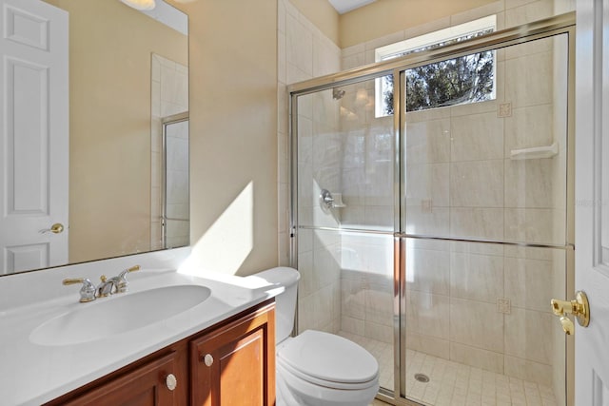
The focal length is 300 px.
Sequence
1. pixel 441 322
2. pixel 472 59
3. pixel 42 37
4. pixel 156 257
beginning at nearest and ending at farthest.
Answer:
pixel 42 37 < pixel 156 257 < pixel 472 59 < pixel 441 322

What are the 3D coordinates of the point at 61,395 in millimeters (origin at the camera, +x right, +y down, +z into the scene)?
(-477, 377, 590)

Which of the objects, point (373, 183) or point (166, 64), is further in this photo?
point (373, 183)

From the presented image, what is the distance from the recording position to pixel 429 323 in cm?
209

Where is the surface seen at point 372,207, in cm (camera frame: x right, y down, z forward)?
(47, 3, 207)

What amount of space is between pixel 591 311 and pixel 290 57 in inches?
78.8

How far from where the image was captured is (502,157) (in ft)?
5.96

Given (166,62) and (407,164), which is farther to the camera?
(407,164)

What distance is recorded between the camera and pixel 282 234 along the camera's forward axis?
201 cm

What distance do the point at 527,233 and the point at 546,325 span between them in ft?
1.76

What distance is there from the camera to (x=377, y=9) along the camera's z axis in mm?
2477

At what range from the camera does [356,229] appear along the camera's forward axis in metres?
2.13

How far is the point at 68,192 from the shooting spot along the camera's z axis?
3.59 ft

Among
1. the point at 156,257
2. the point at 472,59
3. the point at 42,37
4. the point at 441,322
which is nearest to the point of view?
the point at 42,37

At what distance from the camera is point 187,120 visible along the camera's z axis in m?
1.51

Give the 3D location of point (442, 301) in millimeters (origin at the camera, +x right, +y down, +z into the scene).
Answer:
(945, 680, 2066)

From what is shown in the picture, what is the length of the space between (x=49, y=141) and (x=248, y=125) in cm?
96

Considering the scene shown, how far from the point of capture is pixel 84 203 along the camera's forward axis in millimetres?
1138

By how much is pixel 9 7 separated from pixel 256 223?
1318mm

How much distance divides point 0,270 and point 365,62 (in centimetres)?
261

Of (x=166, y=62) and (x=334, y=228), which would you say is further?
(x=334, y=228)

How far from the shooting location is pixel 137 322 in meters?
1.07

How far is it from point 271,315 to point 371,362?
0.60 metres
